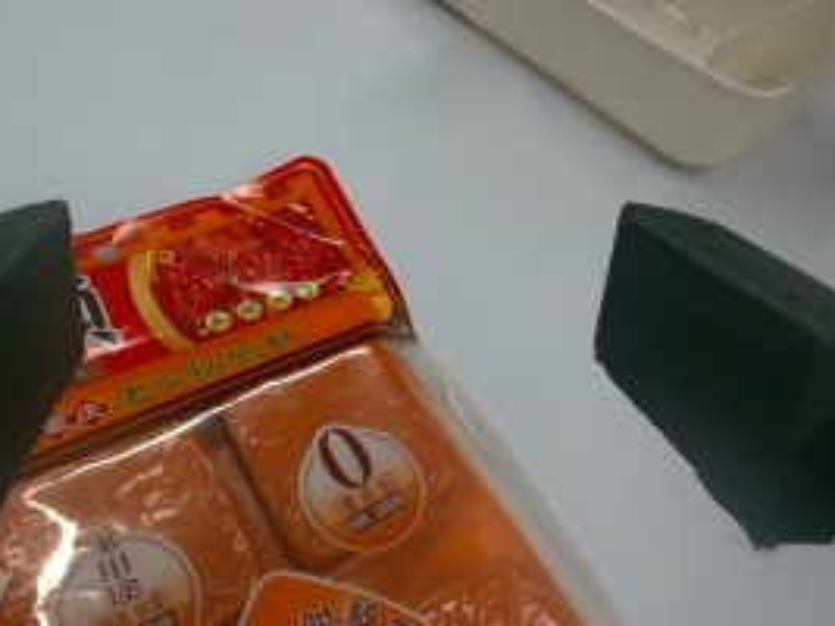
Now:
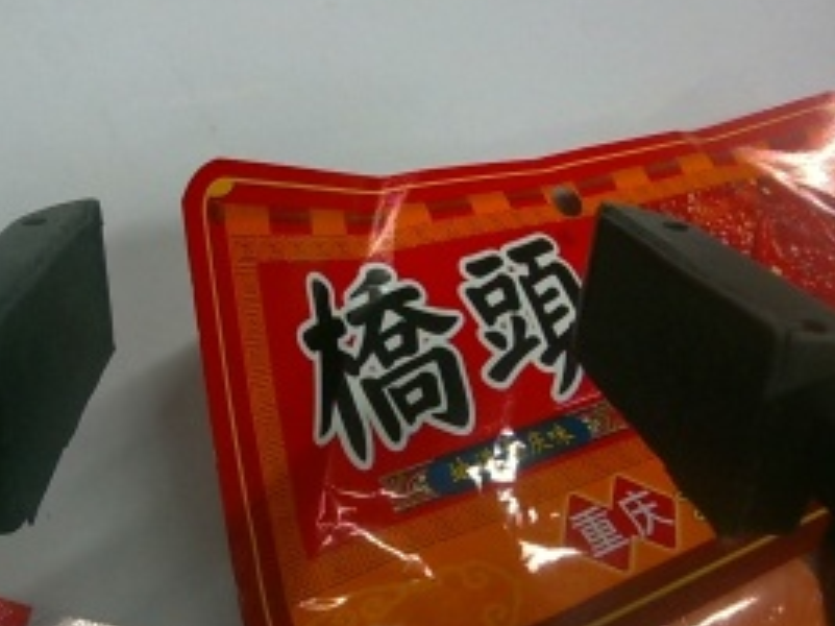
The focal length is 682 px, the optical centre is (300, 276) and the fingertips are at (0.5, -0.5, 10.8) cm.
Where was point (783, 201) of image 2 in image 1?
[271, 229]
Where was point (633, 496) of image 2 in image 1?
[87, 405]
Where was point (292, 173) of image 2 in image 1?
out of view
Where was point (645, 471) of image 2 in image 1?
[106, 392]
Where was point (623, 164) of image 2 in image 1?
[153, 225]
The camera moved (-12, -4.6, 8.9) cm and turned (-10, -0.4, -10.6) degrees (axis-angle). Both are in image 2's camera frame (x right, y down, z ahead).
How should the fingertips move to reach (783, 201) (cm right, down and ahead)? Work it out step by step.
Same point in image 1: (271, 229)
Lens distortion: small
Corrected for the turn = (271, 229) rotated by (10, 0.4, 10.6) degrees = (296, 103)
Parallax in x = 296 - 783 = -487 px
Pixels from centre = 296 - 300 = -4 px
Depth = (focal length * move right - pixels from centre * move ahead) / parallax = (682 * (-12) - (-4) * 8.9) / (-487) = (-8184 - (-35.6)) / (-487) = -8148.4 / (-487) = 16.7 cm
Right of the camera ≈ 12.0 cm
Down from the camera ≈ -1.8 cm
Offset = (right, down, depth) - fingertips = (12.0, -1.8, 16.7) - (0.5, -0.5, 10.8) = (11.5, -1.3, 5.9) cm
Would closing now pinch that exact spot? no
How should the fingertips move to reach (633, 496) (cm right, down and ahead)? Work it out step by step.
Same point in image 1: (87, 405)
Lens distortion: small
Corrected for the turn = (87, 405) rotated by (10, 0.4, 10.6) degrees = (86, 245)
Parallax in x = 86 - 633 = -547 px
Pixels from centre = 86 - 300 = -214 px
Depth = (focal length * move right - pixels from centre * move ahead) / parallax = (682 * (-12) - (-214) * 8.9) / (-547) = (-8184 - (-1904.6)) / (-547) = -6279.4 / (-547) = 11.5 cm
Right of the camera = (x - centre x) * depth / focal length = (633 - 300) * 11.5 / 682 = 5.6 cm
Down from the camera = (y - centre y) * depth / focal length = (496 - 276) * 11.5 / 682 = 3.7 cm
Offset = (right, down, depth) - fingertips = (5.6, 3.7, 11.5) - (0.5, -0.5, 10.8) = (5.1, 4.2, 0.7) cm
Would closing now pinch that exact spot? no
